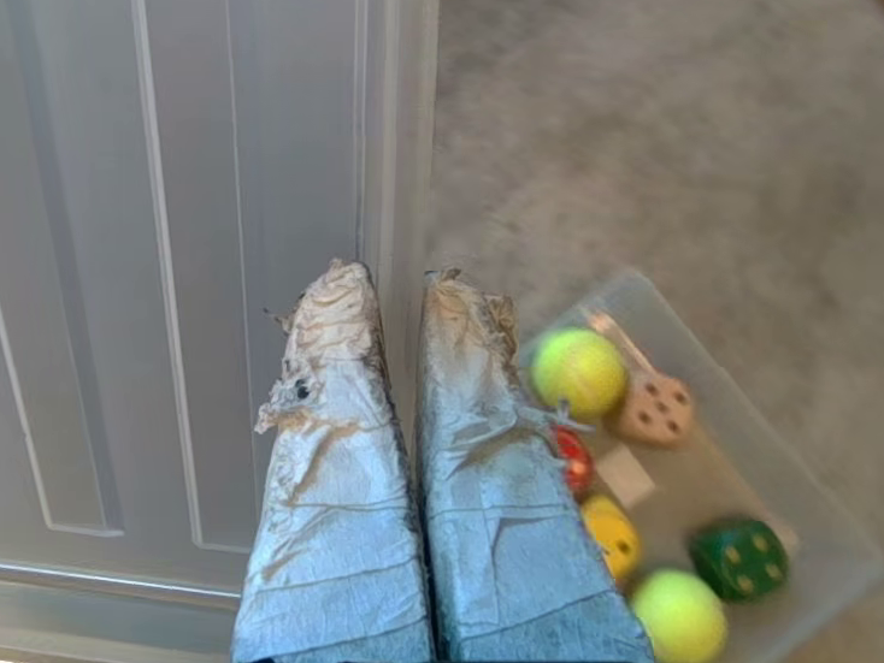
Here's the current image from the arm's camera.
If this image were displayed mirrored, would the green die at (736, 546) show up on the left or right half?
left
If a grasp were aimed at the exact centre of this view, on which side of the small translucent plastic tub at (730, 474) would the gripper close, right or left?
left
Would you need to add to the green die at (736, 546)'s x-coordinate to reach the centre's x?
no
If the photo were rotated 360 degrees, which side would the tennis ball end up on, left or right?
right
